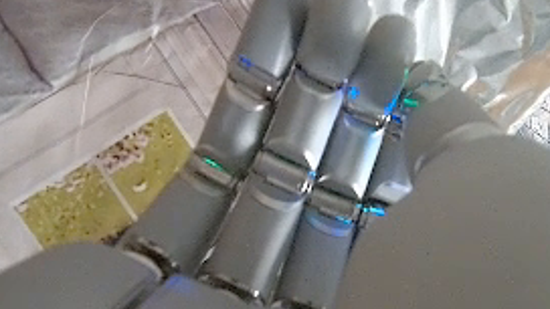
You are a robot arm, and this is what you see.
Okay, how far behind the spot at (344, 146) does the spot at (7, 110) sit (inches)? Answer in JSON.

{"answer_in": 11.6}

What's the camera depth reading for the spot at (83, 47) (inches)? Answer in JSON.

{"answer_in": 17.1}

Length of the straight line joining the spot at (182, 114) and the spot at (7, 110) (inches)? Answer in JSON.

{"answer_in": 5.5}

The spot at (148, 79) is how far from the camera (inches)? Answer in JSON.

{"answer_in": 17.4}

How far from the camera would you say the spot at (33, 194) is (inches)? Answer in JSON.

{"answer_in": 15.9}

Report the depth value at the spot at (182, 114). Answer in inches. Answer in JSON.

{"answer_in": 17.4}

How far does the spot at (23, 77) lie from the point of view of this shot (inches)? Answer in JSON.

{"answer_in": 16.4}

